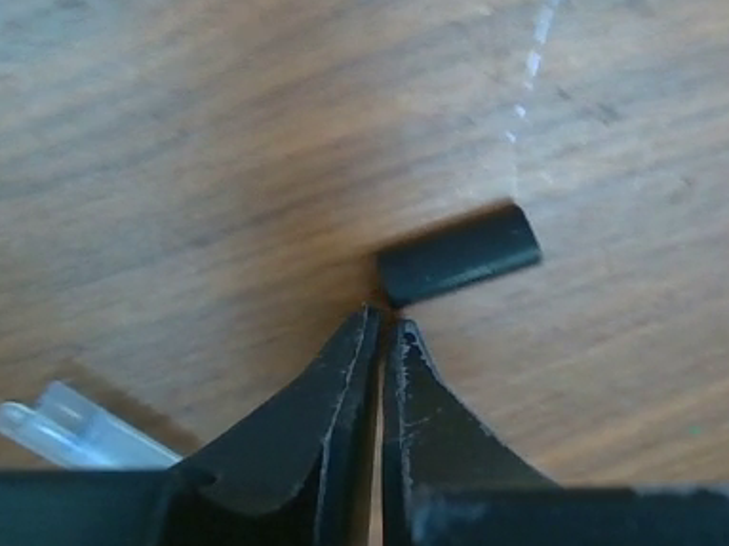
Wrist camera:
**Question:** I'm trying to tell which is farther from the camera, point (545,105) or point (573,398).
**Answer:** Point (573,398).

**Question:** Tell me the distance from the viewpoint to point (10,78). Measure in cm.
**Answer:** About 12.9 cm.

**Question:** Where along the depth axis is point (497,181), counting from the camera (cm)?
**Answer:** About 14.3 cm.

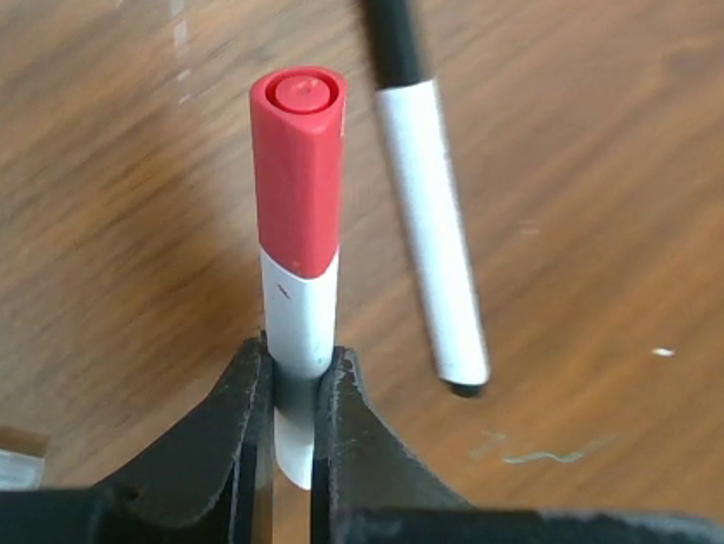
**Question:** I'm trying to tell which is farther from the camera, point (202,105) or point (280,362).
**Answer:** Point (202,105).

**Question:** Tell me the distance from the viewpoint to point (542,456). Measure in cm.
**Answer:** About 23.3 cm.

**Question:** Where along the depth axis is point (33,202), counting from the camera (cm)?
**Answer:** About 14.7 cm.

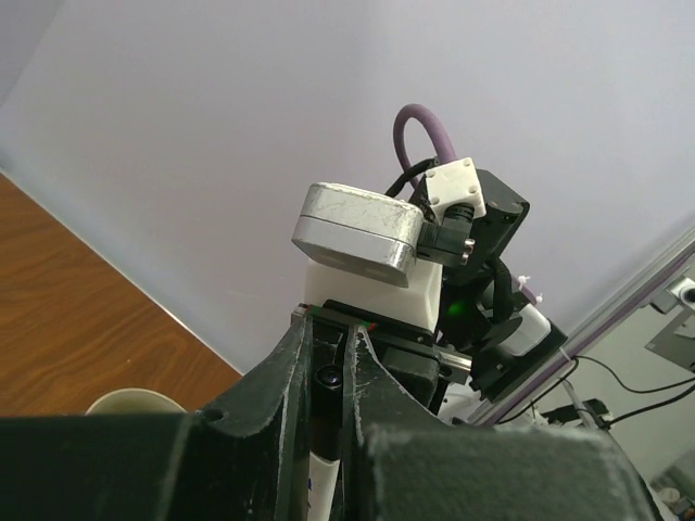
**Question:** I'm trying to tell which is farther from the camera, point (555,24) or point (78,32).
**Answer:** Point (78,32).

**Question:** Tell me the distance from the viewpoint to point (551,261). Measure in cm.
**Answer:** About 70.3 cm.

**Question:** Where along the depth axis is point (260,128), counting from the camera (cm)?
**Answer:** About 71.4 cm.

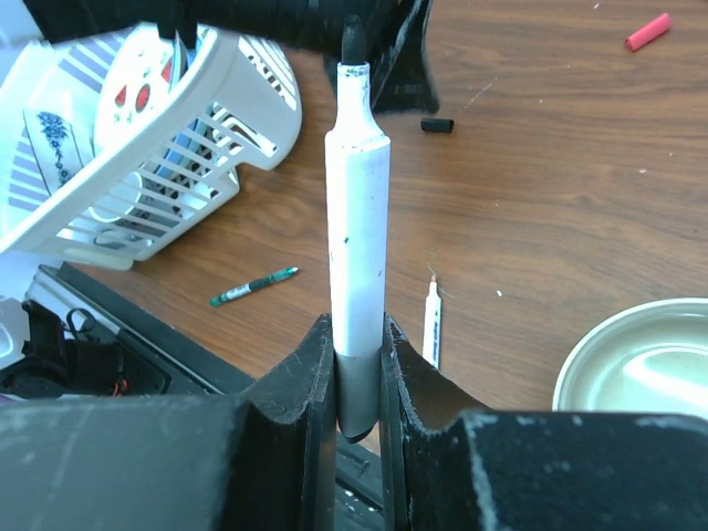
**Question:** I'm trying to tell which is farther from the camera, point (458,342) or point (301,325).
**Answer:** Point (301,325).

**Question:** Tell me the distance from the viewpoint to point (129,90). Measure in cm.
**Answer:** About 57.5 cm.

**Question:** Where along the depth axis is point (691,146), counting from the camera (cm)?
**Answer:** About 31.5 cm.

